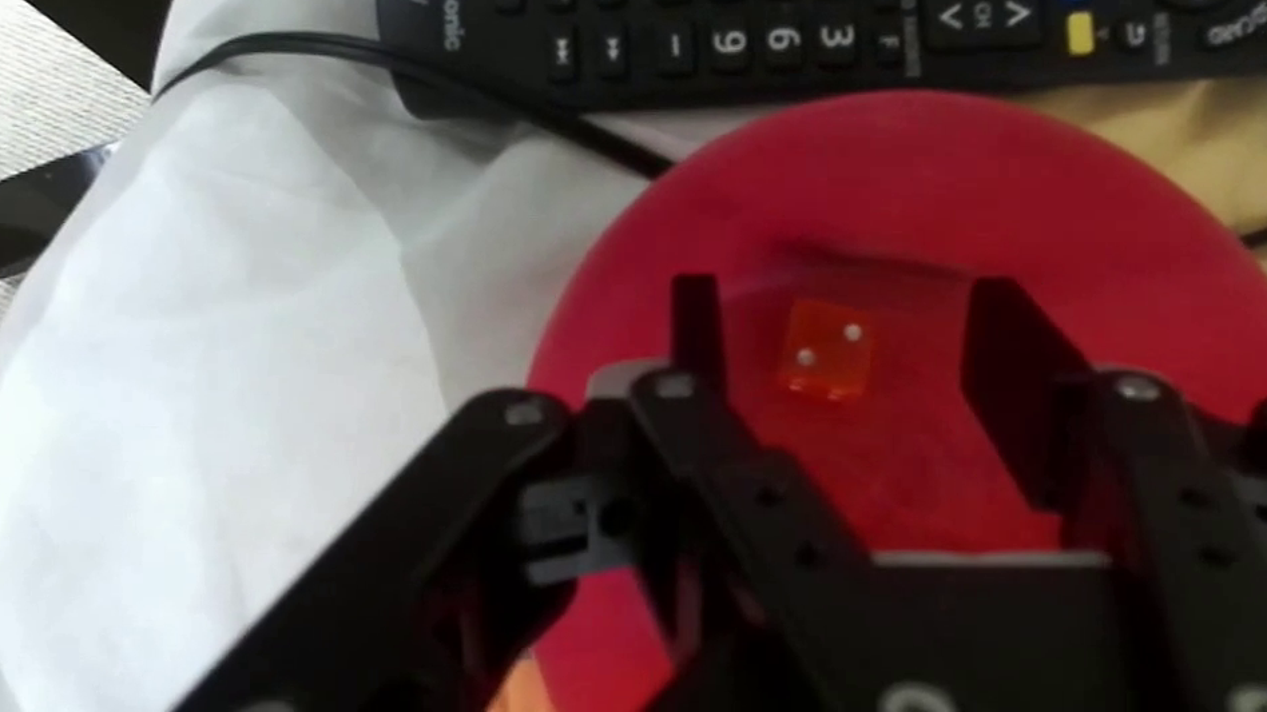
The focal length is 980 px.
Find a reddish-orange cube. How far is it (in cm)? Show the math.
Pixel: (831, 335)
Edges: (818, 396), (838, 306)
Span in pixels = sqrt((838 - 818)**2 + (396 - 306)**2) = 92 px
True span ~ 1.8 cm
Depth = focal length * true span / span in pixels = 980 * 1.8 / 92 = 19.2 cm
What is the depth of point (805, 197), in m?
0.184
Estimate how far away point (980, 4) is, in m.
0.192
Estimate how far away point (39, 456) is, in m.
0.184
